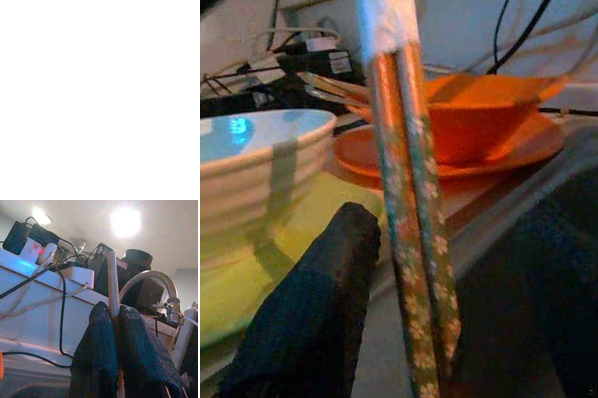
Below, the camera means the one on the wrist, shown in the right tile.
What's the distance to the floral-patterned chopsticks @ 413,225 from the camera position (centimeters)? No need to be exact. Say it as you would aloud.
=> Nine centimetres
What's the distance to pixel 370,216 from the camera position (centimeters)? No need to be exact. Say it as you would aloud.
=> Eleven centimetres
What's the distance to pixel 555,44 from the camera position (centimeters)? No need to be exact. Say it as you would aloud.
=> Forty-two centimetres
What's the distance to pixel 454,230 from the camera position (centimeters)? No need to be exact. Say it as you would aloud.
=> Twenty-three centimetres
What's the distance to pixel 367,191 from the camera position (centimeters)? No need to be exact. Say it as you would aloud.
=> Twenty-five centimetres
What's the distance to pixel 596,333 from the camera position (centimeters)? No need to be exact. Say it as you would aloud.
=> Six centimetres
